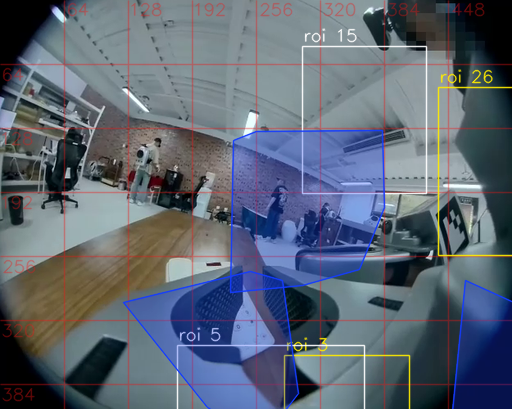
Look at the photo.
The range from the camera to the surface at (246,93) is 6 ft.
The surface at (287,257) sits 8 ft from the camera.
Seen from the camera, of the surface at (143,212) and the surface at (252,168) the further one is the surface at (252,168).
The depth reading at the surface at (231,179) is 12 ft.
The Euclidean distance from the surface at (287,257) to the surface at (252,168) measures 9 ft.
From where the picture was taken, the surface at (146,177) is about 7 ft away.
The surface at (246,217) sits 11 ft from the camera.
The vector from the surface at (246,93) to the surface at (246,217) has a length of 10 ft.
